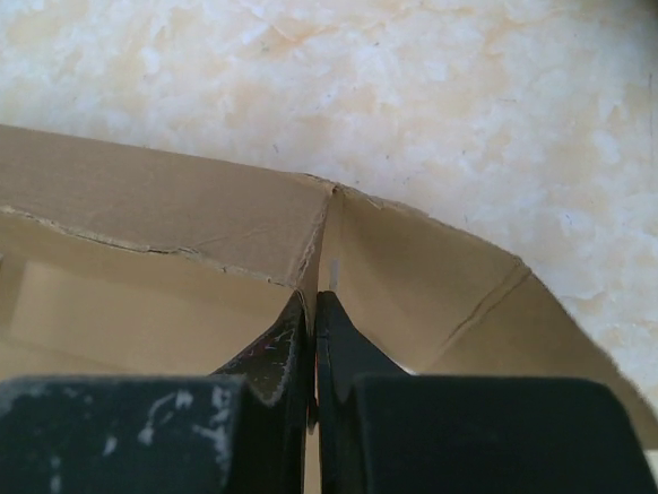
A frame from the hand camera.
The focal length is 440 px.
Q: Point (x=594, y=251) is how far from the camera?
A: 294 mm.
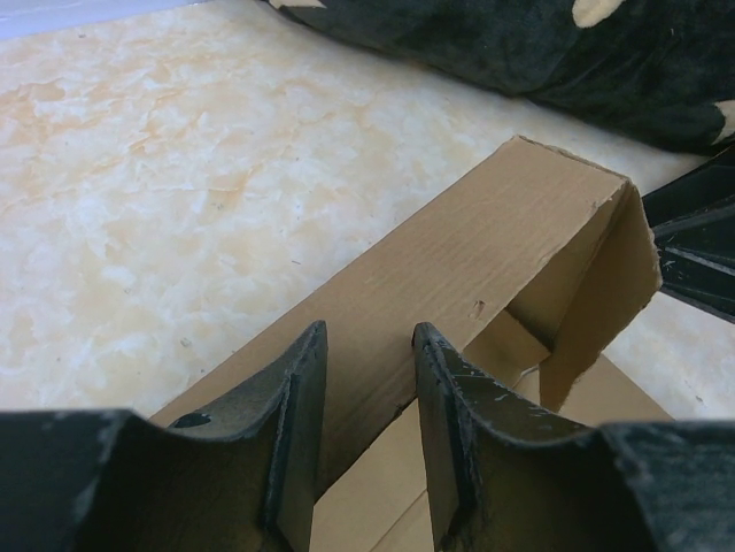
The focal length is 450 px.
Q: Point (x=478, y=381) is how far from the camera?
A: 96 mm.
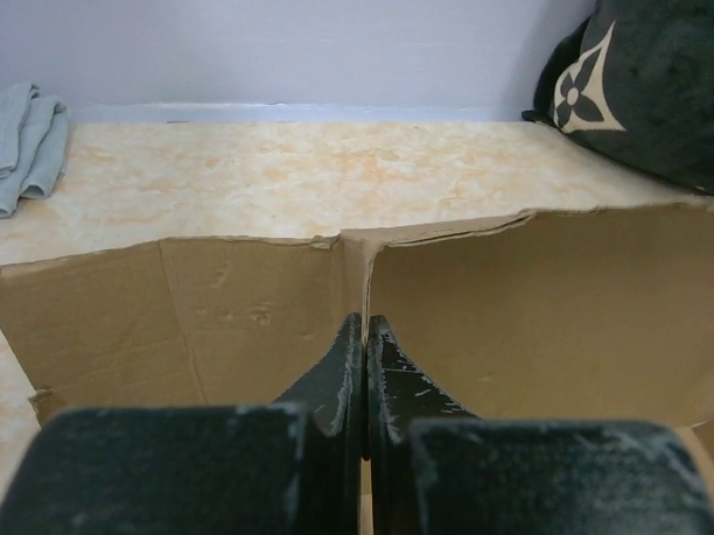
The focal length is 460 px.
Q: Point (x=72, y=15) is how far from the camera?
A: 507 mm.
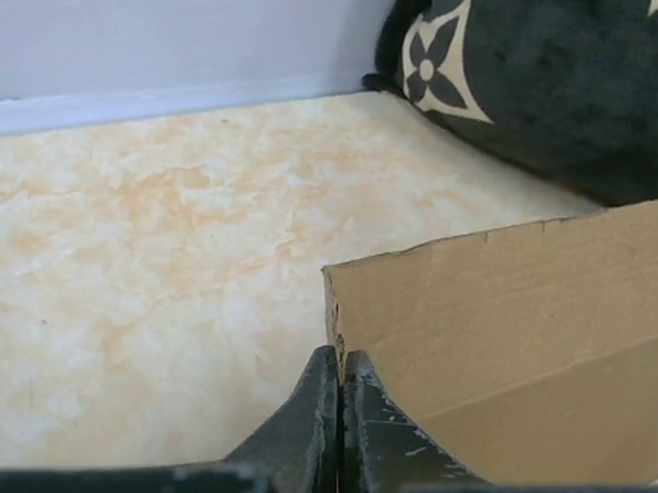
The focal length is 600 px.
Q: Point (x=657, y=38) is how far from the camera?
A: 439 mm.
